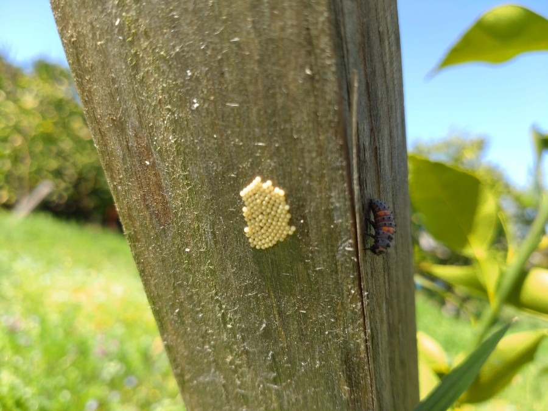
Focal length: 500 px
(1) nearer the camera? the orange and black larva near <381, 226> or the green leaf near <453, 206>
Reply in plain English.
Solution: The closer one is the orange and black larva.
